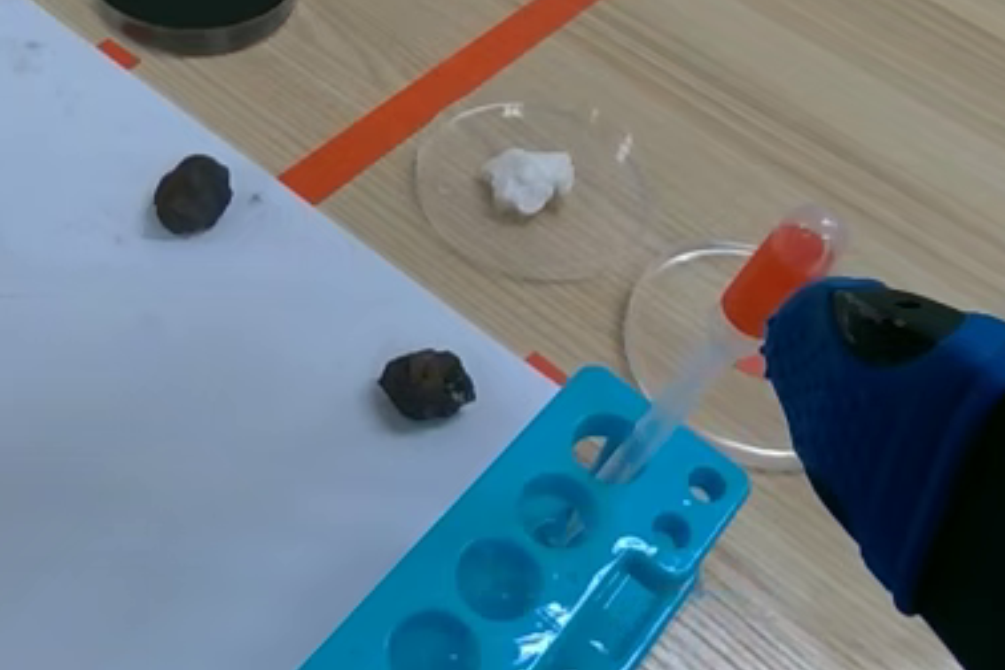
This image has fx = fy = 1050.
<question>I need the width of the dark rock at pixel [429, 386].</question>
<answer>~2.4 centimeters</answer>
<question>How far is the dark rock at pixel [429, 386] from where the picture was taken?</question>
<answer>~31.9 centimeters</answer>
